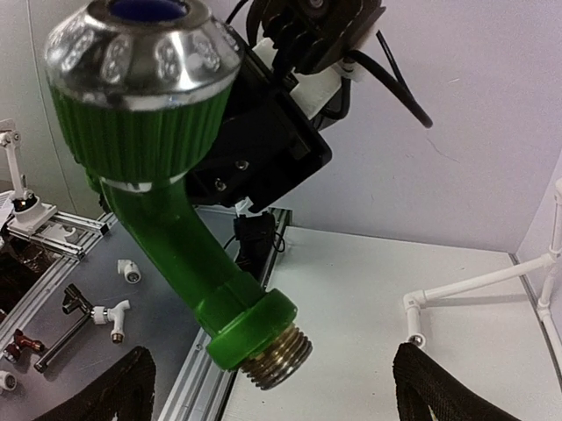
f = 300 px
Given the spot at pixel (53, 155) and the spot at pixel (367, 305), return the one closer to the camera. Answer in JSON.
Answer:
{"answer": "spot at pixel (367, 305)"}
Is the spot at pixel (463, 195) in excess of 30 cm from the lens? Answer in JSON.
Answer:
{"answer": true}
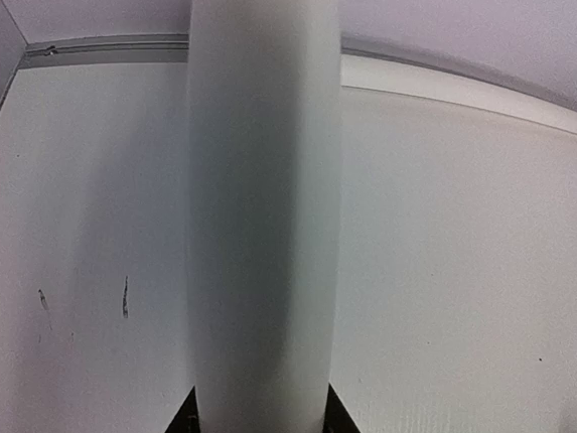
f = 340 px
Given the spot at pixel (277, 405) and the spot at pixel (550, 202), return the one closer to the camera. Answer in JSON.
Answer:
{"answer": "spot at pixel (277, 405)"}
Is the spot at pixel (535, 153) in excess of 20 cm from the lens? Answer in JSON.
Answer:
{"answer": true}
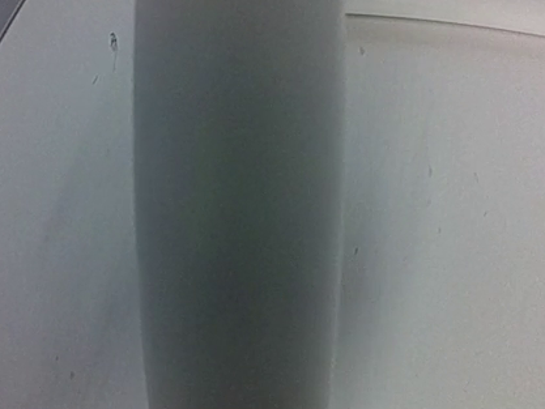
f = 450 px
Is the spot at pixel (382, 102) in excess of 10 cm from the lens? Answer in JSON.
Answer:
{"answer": true}
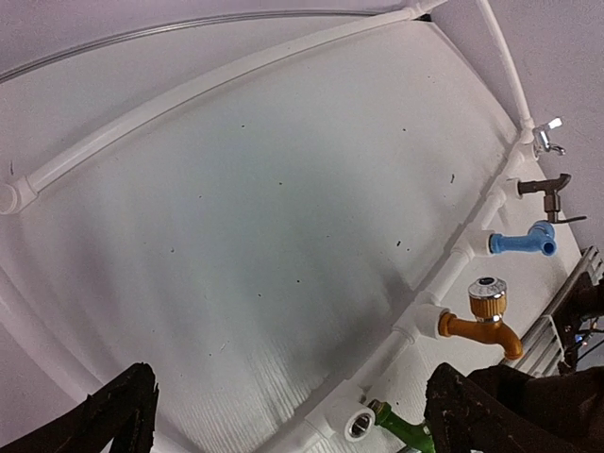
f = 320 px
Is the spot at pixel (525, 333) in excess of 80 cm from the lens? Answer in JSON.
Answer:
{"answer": false}
